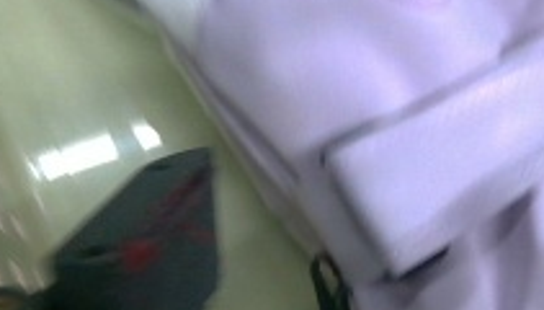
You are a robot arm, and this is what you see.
distance from camera to point <431, 215>? Answer in centimetres. -> Approximately 9.3 centimetres.
how far away is point <215, 42> from the camera in this shot
Answer in centimetres. -> Approximately 12.2 centimetres.
What's the distance from my viewpoint to point <333, 107>? Answer in centimetres. -> Approximately 11.1 centimetres.
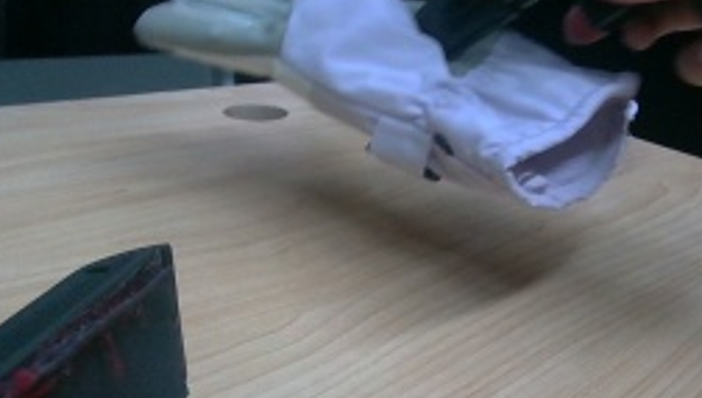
distance from camera to point <260, 157>? Answer in centimetres. -> Approximately 40.2 centimetres.
how far away is the glove at pixel <452, 84> from the camera in this shot
Answer in centimetres. -> Approximately 24.8 centimetres.
What's the distance from my viewpoint to point <62, 332>? Answer in centimetres. -> Approximately 6.8 centimetres.
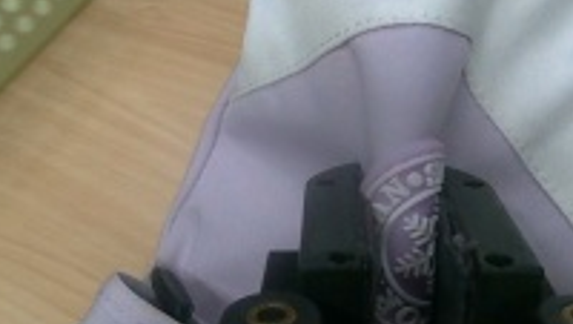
distance from camera to point <93, 144>? Answer in centimetres. -> Approximately 33.4 centimetres.
how far away is the bench at pixel <81, 118> from the camera in this shot
Answer in centimetres. -> Approximately 34.5 centimetres.
What's the distance from my viewpoint to the white-and-lilac glove at pixel <525, 32>? Answer in centimetres. -> Approximately 9.6 centimetres.
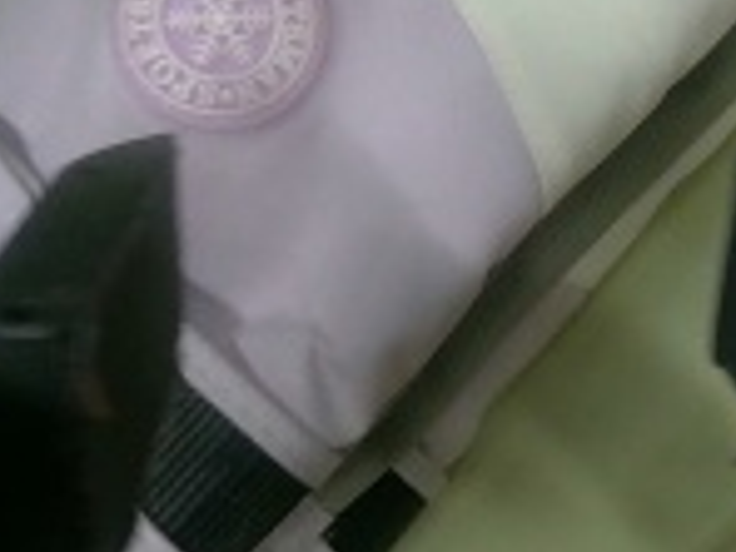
distance from camera to the round embroidered badge at pixel <221, 22>? Answer in centimetres. -> Approximately 13.5 centimetres.
how far away is point <126, 310> from the camera in this shot
Answer in centimetres. -> Approximately 7.9 centimetres.
What's the distance from my viewpoint to point <639, 146>? Answer in centimetres. -> Approximately 18.0 centimetres.
